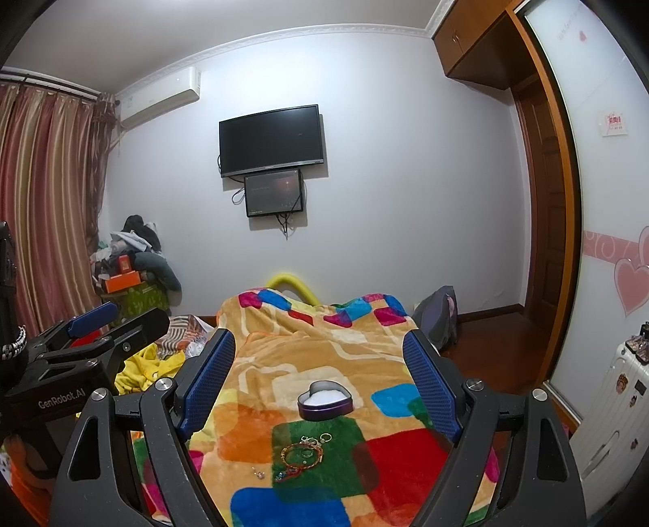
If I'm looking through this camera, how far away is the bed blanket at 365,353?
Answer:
About 0.62 meters.
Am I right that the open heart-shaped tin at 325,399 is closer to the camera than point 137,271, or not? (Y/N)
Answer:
Y.
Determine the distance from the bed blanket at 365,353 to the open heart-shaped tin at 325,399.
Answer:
About 0.22 meters.
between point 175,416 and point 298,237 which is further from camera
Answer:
Point 298,237.
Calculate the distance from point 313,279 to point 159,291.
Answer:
About 1.25 meters.
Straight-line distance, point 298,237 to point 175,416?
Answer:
About 1.69 meters.
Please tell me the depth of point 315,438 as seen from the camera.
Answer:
About 0.35 meters.
